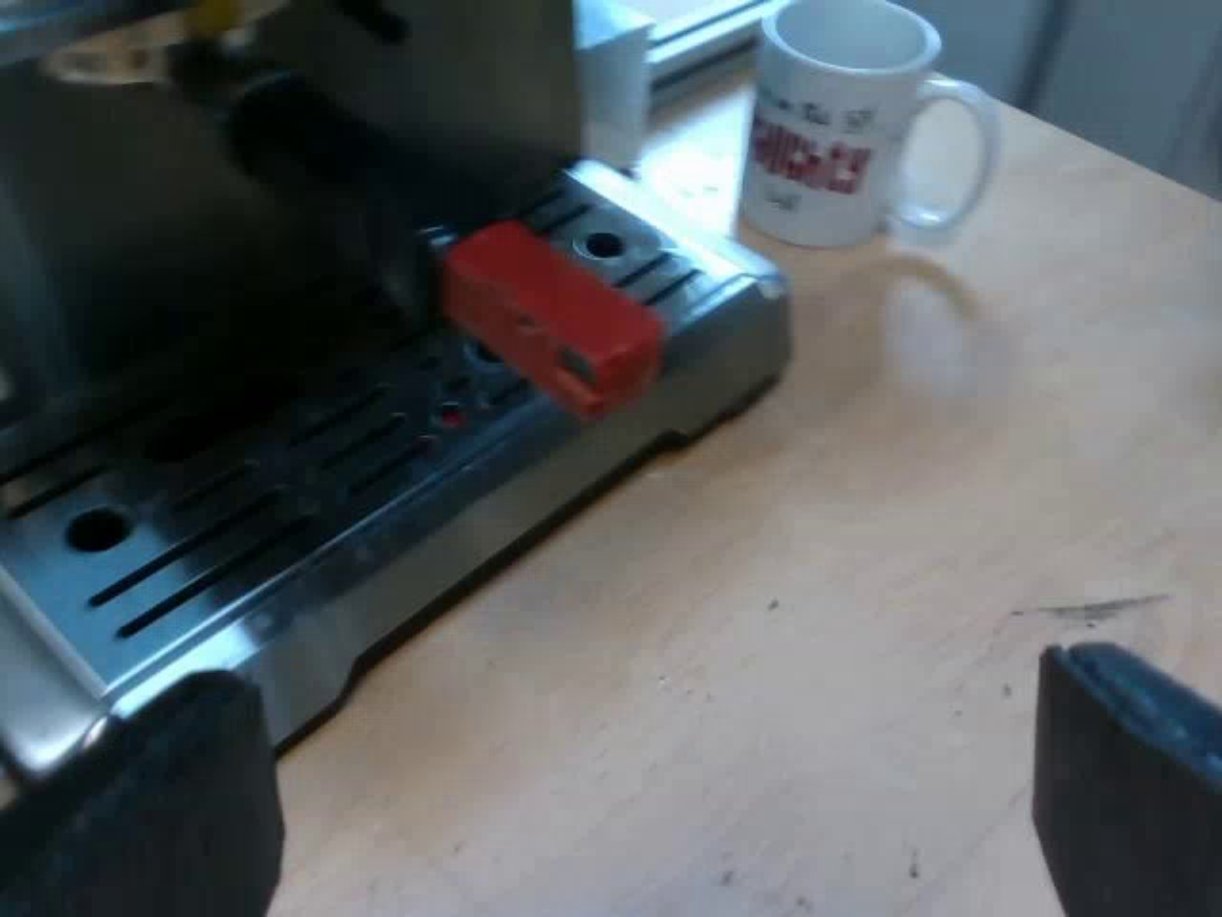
Measure longest side of the red block. Round it.
About 5 centimeters

Before I pick it up, is the red block wider than 5.8 centimeters? Answer yes or no.
No

Which is closest to the camera between the pale wooden table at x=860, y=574 and the white mug?
The pale wooden table

distance from the dark handle at x=316, y=134 to the espresso machine at x=230, y=211? Round it.
About 17 centimeters

Could you tell me how far apart the pale wooden table and the red block at x=554, y=316 really are? Round it.
About 24 centimeters

Nearer to camera: the espresso machine, or the dark handle?
The dark handle

